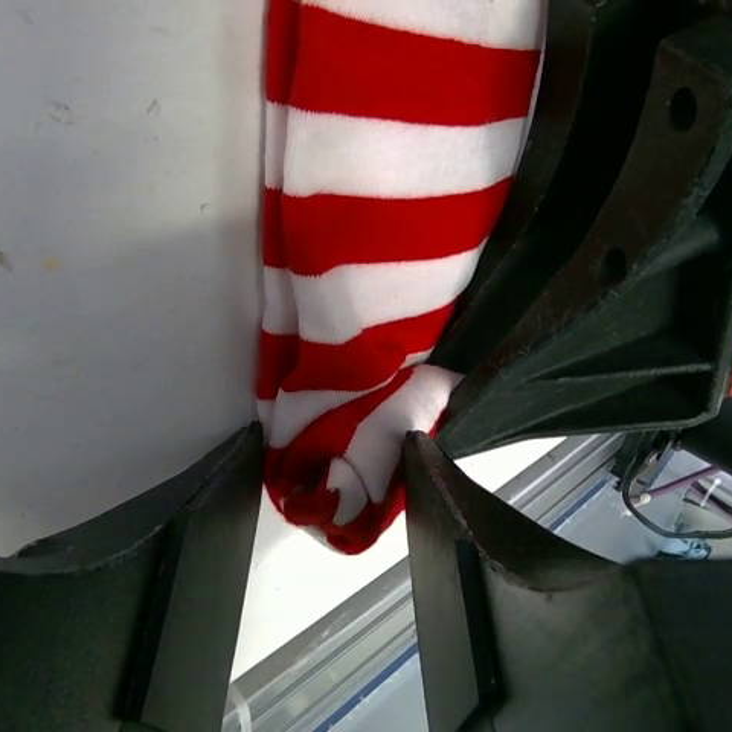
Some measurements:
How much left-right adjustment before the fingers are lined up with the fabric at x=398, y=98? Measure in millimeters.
right: 14 millimeters
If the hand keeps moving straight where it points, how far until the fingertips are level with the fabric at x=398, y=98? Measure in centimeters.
~3.6 centimeters
